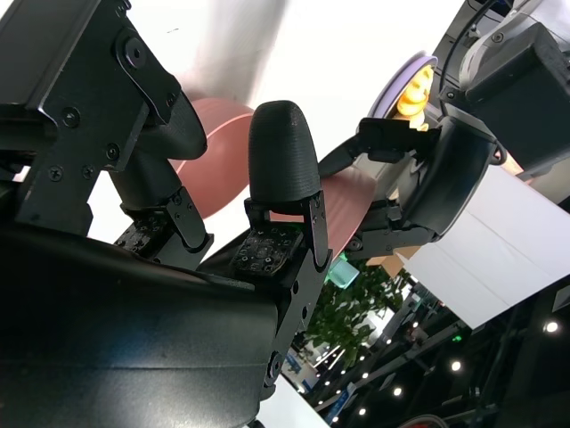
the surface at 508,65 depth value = 0.15 metres
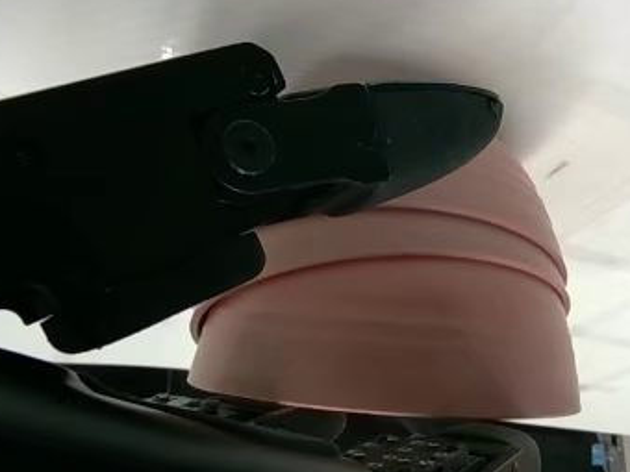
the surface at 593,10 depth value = 0.21 metres
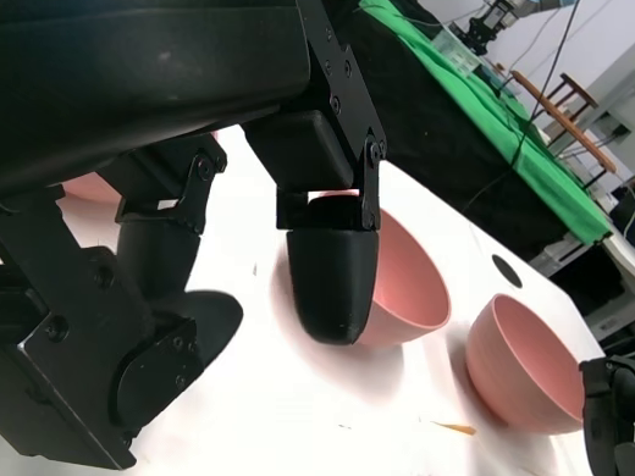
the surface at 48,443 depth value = 0.09 metres
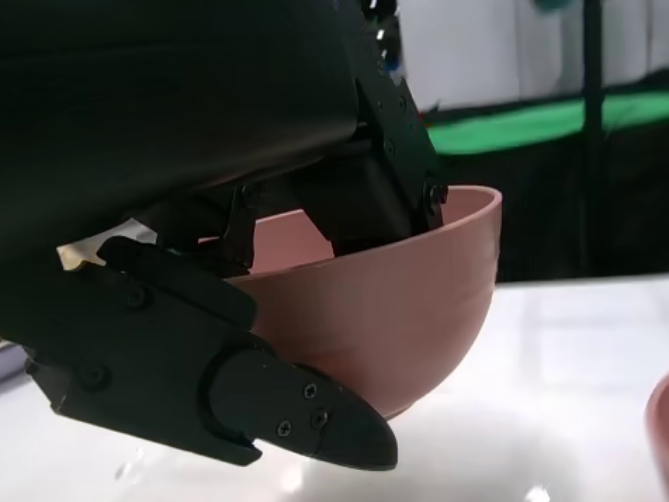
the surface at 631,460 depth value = 0.22 metres
